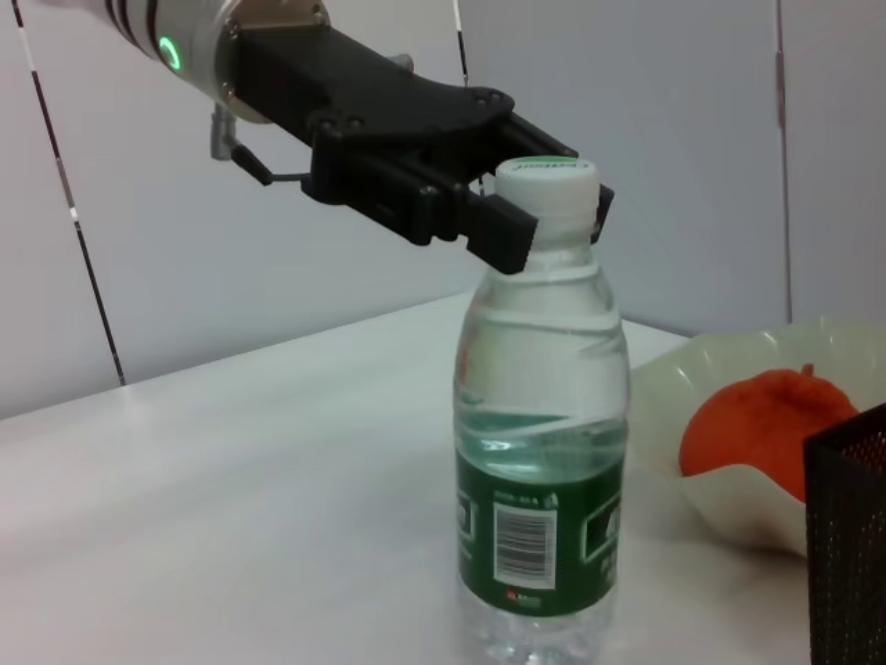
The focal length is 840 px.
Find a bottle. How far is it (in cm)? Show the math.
Pixel: (543, 370)
Opposite edges: (456, 411), (626, 411)
Apparent size = 626 − 456 = 170 px
Physical size ≈ 6.1 cm
Depth = focal length × physical size ÷ apparent size = 840 × 6.1 ÷ 170 = 30.1 cm
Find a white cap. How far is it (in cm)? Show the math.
Pixel: (555, 187)
Opposite edges: (496, 184), (600, 194)
Apparent size = √((600 − 496)² + (194 − 184)²) = 104 px
Physical size ≈ 3.4 cm
Depth = focal length × physical size ÷ apparent size = 840 × 3.4 ÷ 104 = 27.5 cm
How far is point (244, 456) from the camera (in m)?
0.58
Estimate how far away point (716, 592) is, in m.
0.36
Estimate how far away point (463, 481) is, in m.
0.31
